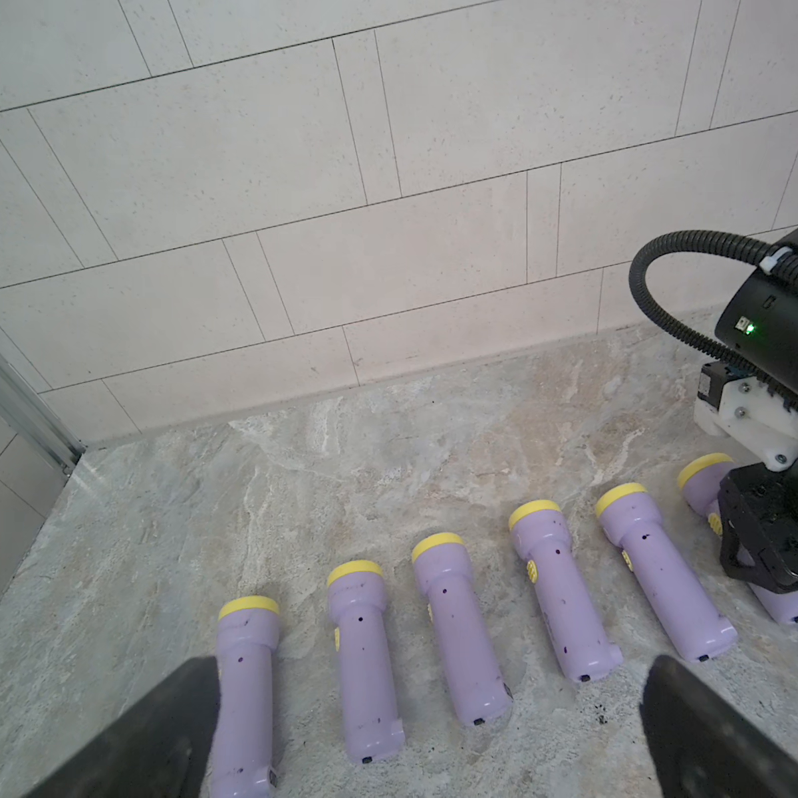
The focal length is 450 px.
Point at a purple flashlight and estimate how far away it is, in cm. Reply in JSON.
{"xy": [588, 658], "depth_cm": 28.6}
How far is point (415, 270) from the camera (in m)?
0.52
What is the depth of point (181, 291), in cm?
50.3
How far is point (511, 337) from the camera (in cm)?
58.7
